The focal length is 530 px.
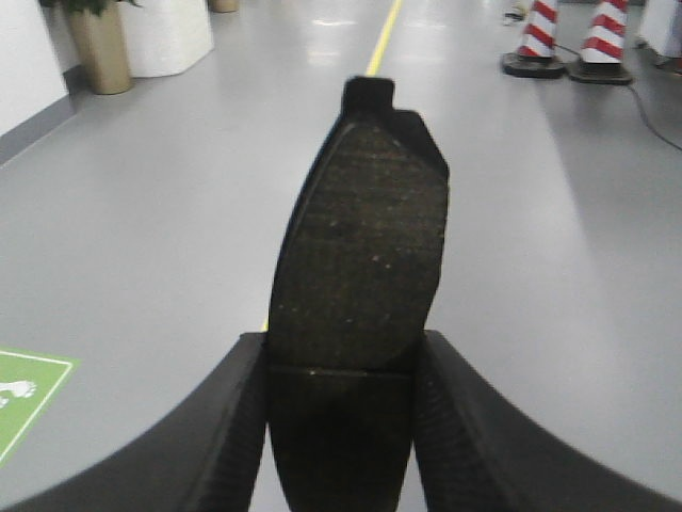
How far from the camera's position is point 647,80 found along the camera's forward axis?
125.69 inches

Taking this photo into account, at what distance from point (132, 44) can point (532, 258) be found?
2.570 metres

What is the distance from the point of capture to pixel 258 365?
115mm

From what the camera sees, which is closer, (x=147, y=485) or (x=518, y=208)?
(x=147, y=485)

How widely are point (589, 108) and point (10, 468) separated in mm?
2944

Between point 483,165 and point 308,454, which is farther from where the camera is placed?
point 483,165

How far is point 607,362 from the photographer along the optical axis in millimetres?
1440

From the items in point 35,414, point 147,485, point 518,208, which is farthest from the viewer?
point 518,208

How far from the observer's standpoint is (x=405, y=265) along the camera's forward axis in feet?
0.402

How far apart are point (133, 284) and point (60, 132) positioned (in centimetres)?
136.4

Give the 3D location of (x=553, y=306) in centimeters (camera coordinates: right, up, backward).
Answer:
(65.3, -20.6, -161.5)

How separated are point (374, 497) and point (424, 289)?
0.061 metres

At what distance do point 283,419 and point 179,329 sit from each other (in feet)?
4.828

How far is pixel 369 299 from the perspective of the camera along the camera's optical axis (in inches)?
4.83

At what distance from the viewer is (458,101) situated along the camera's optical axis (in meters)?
2.936

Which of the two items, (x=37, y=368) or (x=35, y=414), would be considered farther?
(x=37, y=368)

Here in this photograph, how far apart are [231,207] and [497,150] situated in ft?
4.130

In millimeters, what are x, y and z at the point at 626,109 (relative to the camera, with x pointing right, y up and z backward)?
(1538, 698, -2846)

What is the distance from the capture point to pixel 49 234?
6.270 ft

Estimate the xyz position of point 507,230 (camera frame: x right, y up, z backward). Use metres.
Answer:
(0.617, 0.030, -1.934)

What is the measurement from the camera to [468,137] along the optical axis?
2574 millimetres

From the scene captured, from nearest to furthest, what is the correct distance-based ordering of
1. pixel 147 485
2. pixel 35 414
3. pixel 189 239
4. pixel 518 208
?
1. pixel 147 485
2. pixel 35 414
3. pixel 189 239
4. pixel 518 208

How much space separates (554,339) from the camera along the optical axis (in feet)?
4.943
